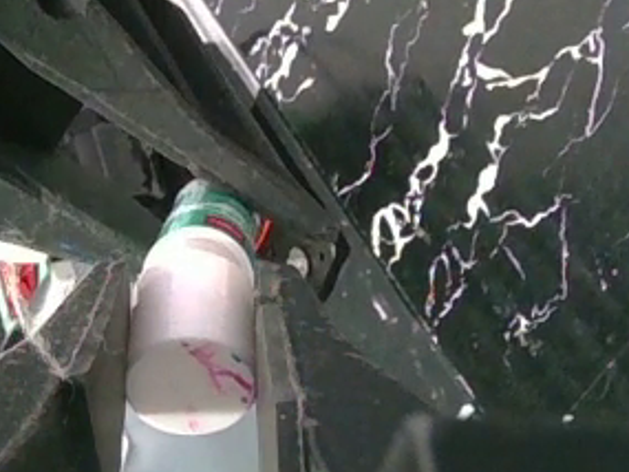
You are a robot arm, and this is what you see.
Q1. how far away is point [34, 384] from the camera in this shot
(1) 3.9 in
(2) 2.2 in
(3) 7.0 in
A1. 1

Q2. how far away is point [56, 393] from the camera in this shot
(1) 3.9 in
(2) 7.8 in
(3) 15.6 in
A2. 1

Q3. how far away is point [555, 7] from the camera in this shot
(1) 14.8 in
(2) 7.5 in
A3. 1

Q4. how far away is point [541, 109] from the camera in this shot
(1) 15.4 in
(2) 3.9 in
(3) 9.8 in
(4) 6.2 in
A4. 1

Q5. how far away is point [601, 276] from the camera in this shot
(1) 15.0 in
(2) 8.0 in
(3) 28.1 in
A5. 1

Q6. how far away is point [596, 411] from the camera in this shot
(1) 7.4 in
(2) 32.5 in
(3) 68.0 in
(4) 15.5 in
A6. 4

